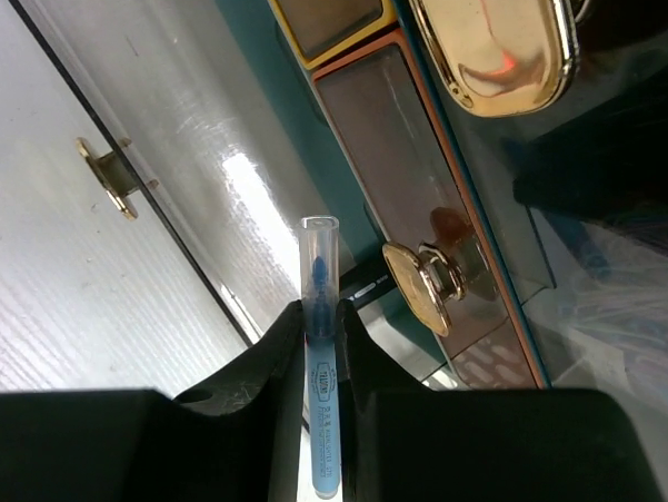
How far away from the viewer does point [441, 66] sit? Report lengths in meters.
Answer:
0.075 meters
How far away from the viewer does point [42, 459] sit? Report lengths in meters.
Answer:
0.031 meters
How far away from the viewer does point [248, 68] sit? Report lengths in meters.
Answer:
0.235 meters
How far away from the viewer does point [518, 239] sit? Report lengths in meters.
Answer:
0.111 meters
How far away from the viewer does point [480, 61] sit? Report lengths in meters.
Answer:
0.068 meters
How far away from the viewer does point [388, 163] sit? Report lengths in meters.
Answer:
0.149 meters
